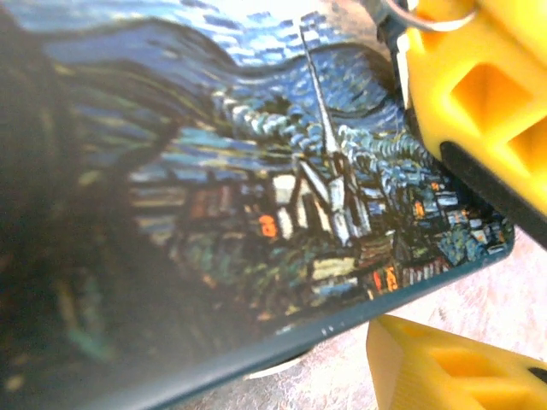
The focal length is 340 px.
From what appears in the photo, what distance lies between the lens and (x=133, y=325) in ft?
0.10

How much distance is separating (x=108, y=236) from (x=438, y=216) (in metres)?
0.06

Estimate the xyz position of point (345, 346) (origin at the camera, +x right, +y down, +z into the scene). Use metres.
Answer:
(0.033, 0.061, 0.144)

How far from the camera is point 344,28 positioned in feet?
0.20

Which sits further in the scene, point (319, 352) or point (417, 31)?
point (319, 352)

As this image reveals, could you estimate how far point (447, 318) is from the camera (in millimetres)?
202

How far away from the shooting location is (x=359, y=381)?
0.473 feet

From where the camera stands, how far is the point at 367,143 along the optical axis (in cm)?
5.7

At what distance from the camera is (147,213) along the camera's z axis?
3.5 centimetres

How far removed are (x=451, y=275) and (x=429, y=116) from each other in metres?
0.03

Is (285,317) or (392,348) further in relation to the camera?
(392,348)

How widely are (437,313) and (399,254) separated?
0.17 metres

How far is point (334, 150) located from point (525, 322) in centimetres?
31.8

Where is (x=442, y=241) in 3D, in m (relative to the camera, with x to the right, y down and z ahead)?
(0.031, 0.006, 0.061)

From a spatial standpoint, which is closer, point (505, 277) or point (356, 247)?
point (356, 247)

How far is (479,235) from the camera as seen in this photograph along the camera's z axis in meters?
0.07

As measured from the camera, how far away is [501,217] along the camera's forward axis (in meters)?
0.08
